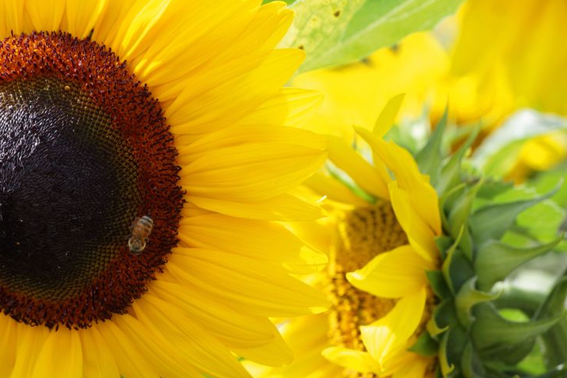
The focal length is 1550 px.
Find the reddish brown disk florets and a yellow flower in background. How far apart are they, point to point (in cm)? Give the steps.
Reddish brown disk florets: pixel (47, 180), depth ≈ 55.9 cm
Yellow flower in background: pixel (361, 304), depth ≈ 59.9 cm
Difference across the image ≈ 12.9 cm
Depth difference = 59.9 - 55.9 = 4.0 cm
Total distance = √(difference across the image² + depth difference²) = √(12.9² + 4.0²) = 13.5 cm
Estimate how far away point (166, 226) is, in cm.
56.8
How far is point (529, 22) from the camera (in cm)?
84.7
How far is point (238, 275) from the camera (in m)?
0.560
